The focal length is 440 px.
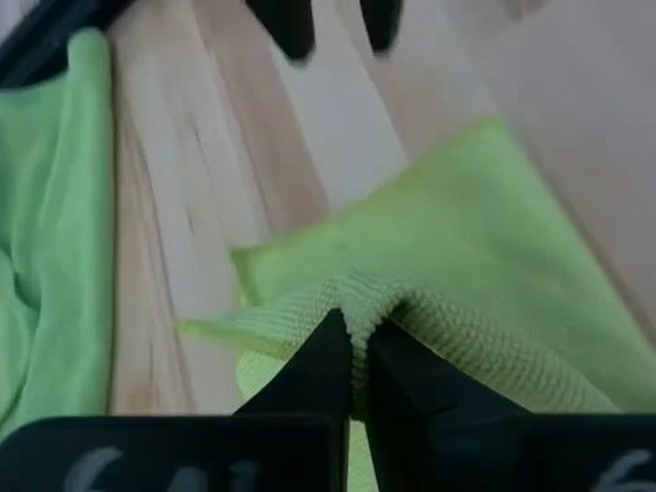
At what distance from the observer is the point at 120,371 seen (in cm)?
26.4

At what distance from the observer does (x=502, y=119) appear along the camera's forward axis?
183 mm

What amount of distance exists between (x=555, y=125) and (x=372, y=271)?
0.300 feet

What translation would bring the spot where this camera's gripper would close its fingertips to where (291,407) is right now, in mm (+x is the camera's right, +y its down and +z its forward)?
(-10, 2, -50)

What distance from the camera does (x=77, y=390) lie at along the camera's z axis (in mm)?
258

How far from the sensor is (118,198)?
300 mm

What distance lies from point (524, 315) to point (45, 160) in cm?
35.5

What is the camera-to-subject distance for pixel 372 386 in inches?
3.35

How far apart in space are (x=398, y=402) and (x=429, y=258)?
12.2 centimetres

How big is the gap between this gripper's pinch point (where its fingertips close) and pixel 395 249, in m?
0.088

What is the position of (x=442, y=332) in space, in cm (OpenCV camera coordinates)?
(2.7, 2.0, 10.5)

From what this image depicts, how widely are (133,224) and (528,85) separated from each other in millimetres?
239

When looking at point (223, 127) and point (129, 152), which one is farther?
point (129, 152)

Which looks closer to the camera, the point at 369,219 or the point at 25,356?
the point at 369,219

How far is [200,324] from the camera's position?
239 mm

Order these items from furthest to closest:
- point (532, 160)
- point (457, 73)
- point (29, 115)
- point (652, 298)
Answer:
point (29, 115) > point (457, 73) > point (532, 160) > point (652, 298)

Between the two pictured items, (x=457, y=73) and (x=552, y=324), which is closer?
(x=552, y=324)

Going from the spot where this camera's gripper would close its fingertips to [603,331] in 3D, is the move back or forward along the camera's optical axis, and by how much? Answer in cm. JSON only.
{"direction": "forward", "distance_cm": 4.2}

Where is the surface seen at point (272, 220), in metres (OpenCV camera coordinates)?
(-0.029, -0.013, 0.231)

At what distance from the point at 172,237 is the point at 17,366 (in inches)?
6.37

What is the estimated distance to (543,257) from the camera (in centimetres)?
16.4

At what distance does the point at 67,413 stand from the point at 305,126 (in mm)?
218

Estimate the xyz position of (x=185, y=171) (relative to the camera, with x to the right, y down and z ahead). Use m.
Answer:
(-0.089, -0.046, 0.271)

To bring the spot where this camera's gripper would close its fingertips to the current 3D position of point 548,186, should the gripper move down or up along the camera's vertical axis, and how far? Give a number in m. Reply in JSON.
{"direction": "up", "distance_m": 0.043}

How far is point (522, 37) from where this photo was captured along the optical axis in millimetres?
186

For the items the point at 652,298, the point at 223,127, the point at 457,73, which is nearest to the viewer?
the point at 652,298

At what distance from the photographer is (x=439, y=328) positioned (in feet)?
0.344
